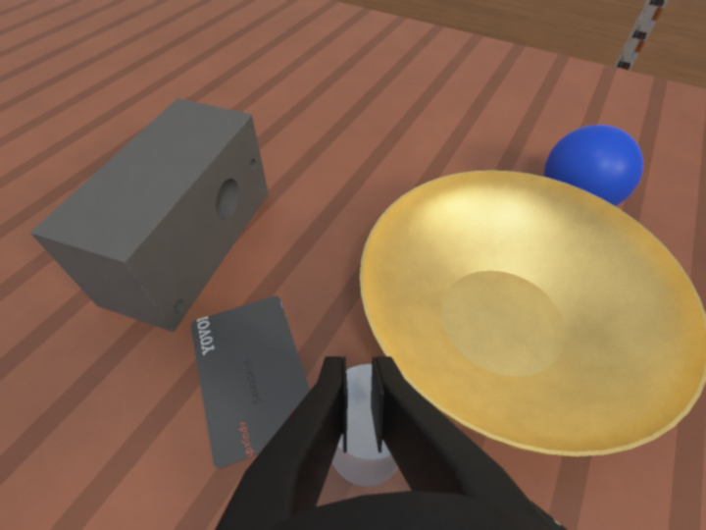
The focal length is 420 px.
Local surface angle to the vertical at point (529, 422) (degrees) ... 55°
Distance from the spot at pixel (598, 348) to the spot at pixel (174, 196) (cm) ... 24 centimeters
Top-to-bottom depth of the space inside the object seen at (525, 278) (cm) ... 4 centimeters
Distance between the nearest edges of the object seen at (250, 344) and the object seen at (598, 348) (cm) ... 5 centimeters
